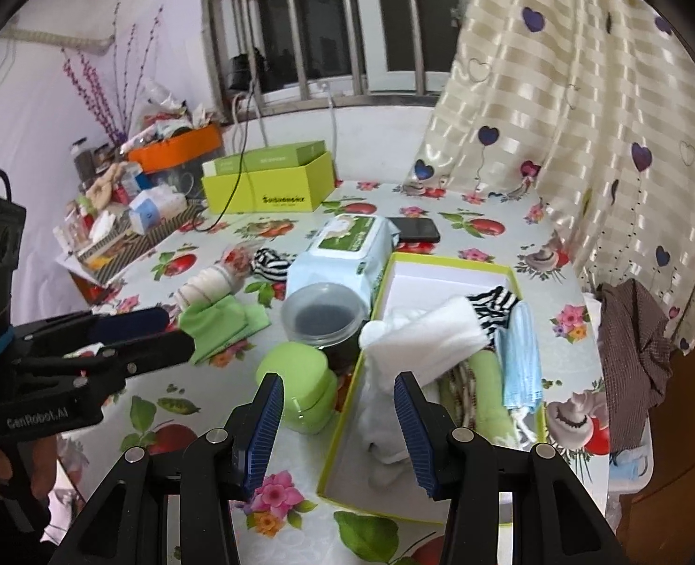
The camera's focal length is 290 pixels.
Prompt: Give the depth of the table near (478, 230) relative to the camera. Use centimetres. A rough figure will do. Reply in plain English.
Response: It's about 46 cm away.

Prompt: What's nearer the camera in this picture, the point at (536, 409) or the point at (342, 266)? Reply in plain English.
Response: The point at (536, 409) is closer to the camera.

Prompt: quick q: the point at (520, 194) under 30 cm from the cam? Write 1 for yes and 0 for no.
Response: 0

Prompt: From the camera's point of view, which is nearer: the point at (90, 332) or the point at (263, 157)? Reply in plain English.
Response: The point at (90, 332) sits closer.

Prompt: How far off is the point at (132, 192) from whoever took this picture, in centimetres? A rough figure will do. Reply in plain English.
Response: The camera is 68 cm from the point at (132, 192).

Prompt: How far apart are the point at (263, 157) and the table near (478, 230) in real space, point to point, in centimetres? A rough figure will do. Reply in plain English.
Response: roughly 42 cm

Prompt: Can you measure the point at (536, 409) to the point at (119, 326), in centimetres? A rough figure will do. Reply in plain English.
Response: Approximately 30 cm.

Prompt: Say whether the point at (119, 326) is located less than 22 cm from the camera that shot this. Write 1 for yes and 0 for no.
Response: 1

